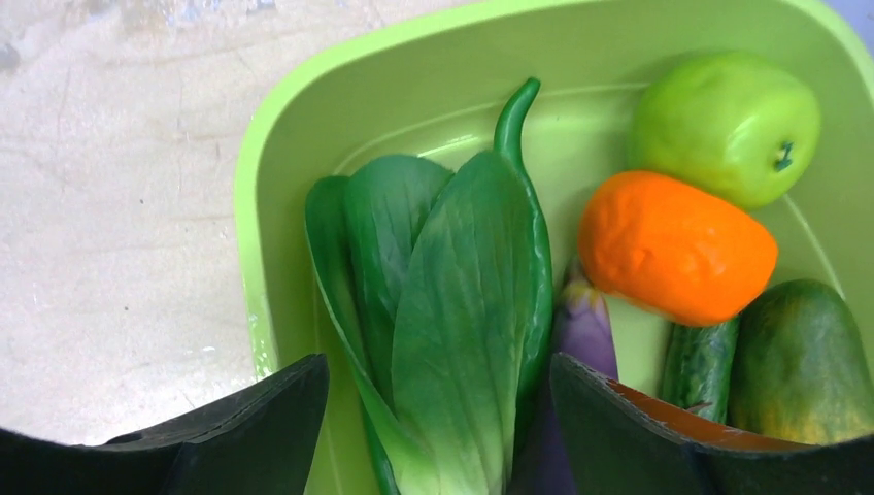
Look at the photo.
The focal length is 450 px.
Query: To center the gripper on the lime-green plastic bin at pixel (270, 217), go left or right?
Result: Should be left.
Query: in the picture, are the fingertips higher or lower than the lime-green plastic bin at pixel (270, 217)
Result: The fingertips are lower in the picture.
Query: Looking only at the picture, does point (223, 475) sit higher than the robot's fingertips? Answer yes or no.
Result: No.
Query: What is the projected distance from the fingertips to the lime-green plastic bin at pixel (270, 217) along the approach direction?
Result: 5.4cm or so.
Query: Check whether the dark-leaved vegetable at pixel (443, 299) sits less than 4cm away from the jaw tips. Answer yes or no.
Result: Yes.
